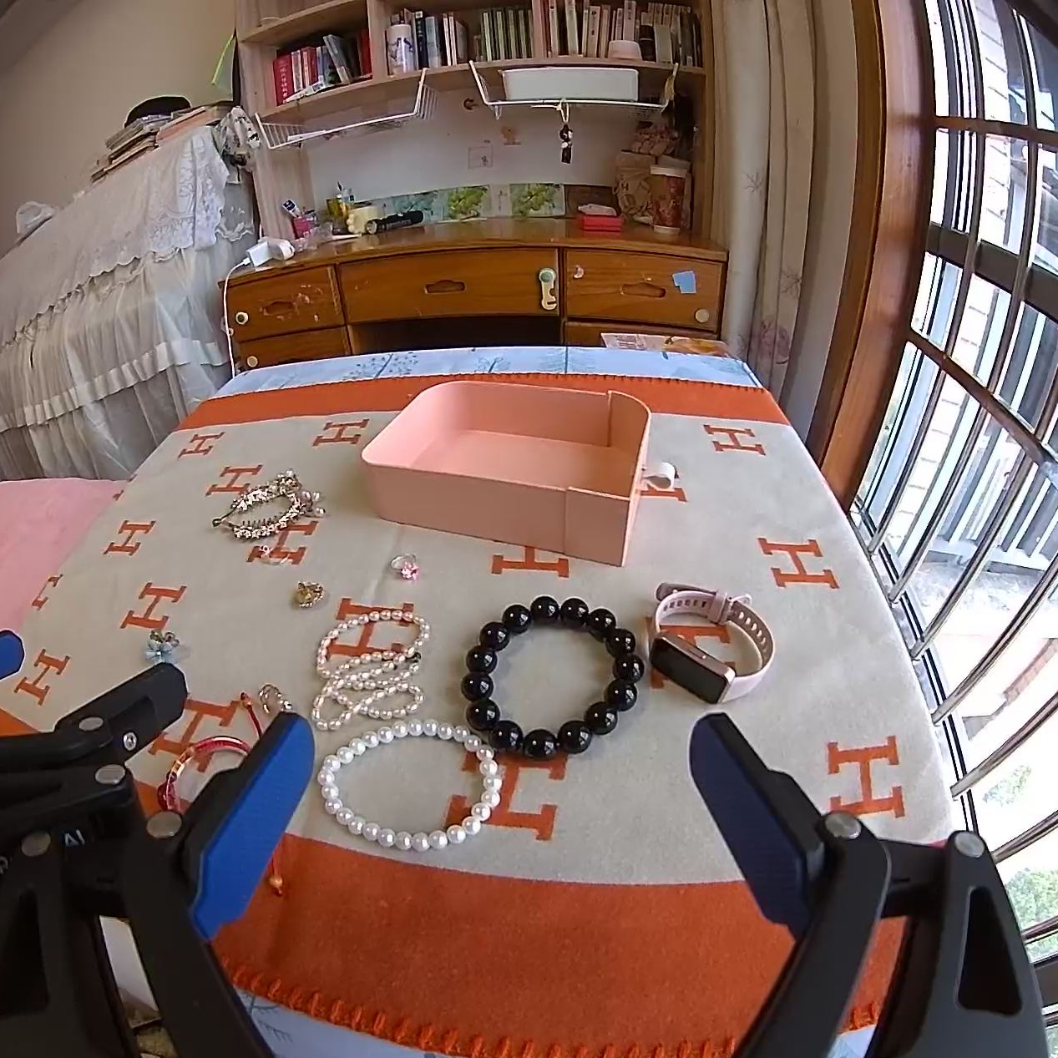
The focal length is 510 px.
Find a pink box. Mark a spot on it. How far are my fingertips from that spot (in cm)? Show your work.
Where the fingertips would meet: pixel (506, 716), depth ≈ 12.9 cm
Pink box: pixel (525, 465), depth ≈ 37.5 cm
Forward = object depth - fingertip depth = 37.5 - 12.9 = 24.6 cm
Right of the fingertips ≈ 1.6 cm
Down from the fingertips ≈ -11.9 cm
Straight-line distance = √(forward² + right² + down²) = √(24.6² + 1.6² + (-11.9)²) = 27.4 cm
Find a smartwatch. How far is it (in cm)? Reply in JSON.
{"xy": [716, 680], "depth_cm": 21.6}
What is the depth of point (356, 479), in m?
0.380
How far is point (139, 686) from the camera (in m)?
0.117
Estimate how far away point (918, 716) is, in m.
0.202
